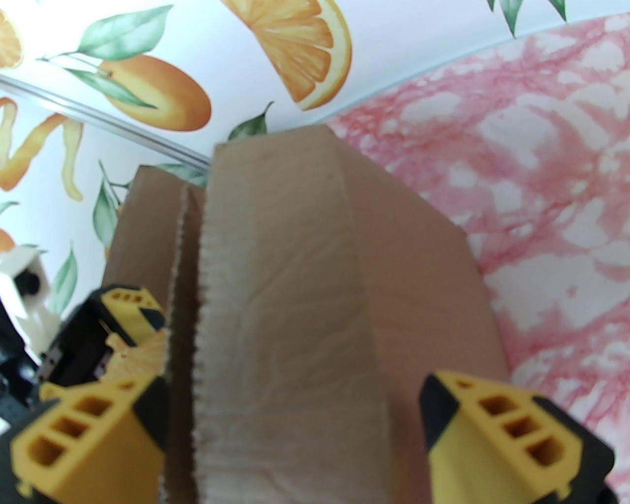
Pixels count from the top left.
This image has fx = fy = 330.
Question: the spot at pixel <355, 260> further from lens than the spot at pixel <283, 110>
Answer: Nope

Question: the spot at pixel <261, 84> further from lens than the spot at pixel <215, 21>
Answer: Yep

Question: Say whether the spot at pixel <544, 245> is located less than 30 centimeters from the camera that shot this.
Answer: Yep

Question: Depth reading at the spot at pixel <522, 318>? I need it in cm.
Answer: 18.9 centimeters

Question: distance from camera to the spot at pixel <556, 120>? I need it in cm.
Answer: 19.5 centimeters

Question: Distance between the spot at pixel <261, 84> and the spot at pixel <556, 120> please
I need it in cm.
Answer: 44.4 centimeters

